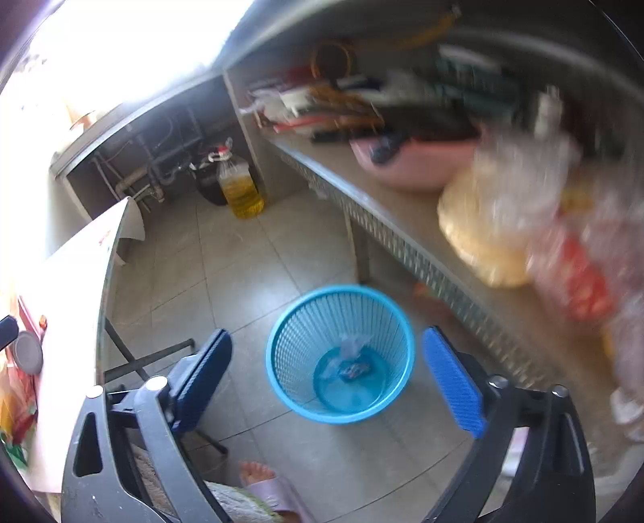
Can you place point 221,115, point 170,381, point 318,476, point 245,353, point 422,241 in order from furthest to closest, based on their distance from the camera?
1. point 221,115
2. point 245,353
3. point 318,476
4. point 422,241
5. point 170,381

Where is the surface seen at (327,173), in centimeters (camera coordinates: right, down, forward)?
(-0.3, -18.7, 48.3)

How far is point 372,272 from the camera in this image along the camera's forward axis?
0.749 meters

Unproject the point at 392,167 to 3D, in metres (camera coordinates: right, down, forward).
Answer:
(0.097, -0.148, 0.349)

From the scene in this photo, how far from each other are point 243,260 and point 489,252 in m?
0.841

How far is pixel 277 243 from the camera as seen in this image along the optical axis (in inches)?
36.77

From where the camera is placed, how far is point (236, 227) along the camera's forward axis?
1.066 meters

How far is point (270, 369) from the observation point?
384 millimetres

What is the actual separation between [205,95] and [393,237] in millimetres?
1366

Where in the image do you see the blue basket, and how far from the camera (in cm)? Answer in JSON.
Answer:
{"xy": [281, 333], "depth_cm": 45.7}

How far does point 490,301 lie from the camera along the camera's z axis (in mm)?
229

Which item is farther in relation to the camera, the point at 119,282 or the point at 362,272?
the point at 119,282

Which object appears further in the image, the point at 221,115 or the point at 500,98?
the point at 221,115

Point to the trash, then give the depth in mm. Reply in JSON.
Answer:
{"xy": [351, 364], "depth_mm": 559}

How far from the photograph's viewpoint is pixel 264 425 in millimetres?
504

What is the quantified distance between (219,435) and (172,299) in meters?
0.583

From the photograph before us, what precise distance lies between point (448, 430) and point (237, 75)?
1277 millimetres

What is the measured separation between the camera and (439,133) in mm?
308

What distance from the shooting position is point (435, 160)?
310mm

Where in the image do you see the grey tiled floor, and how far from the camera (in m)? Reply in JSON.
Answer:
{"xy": [249, 257], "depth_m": 0.914}
